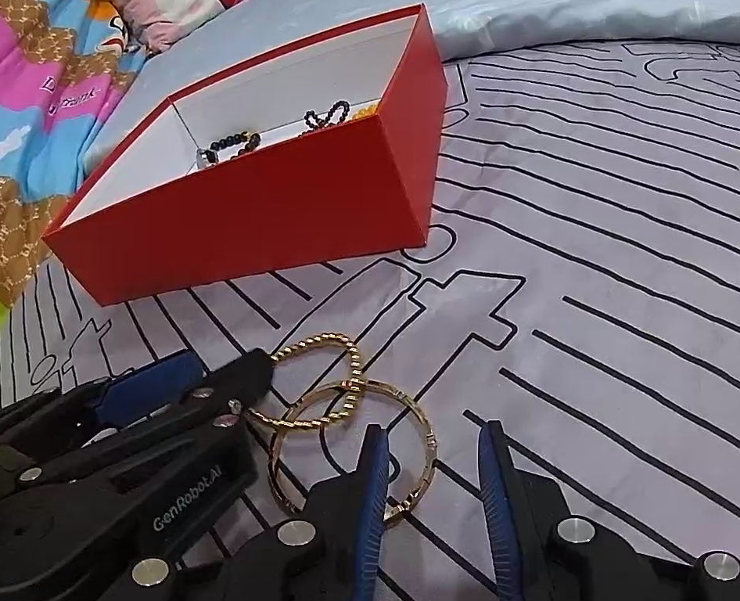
The distance from the camera to point (x=237, y=433) is 0.118 metres.
From the lens, point (x=615, y=42) is about 0.300 metres away.
In camera coordinates, point (x=608, y=479) has a depth of 0.119 metres.
Of point (x=677, y=24) and point (x=407, y=282), the one with the larger depth is point (x=677, y=24).
The direct distance between point (x=608, y=479) and point (x=281, y=116) works out to 0.350 metres.
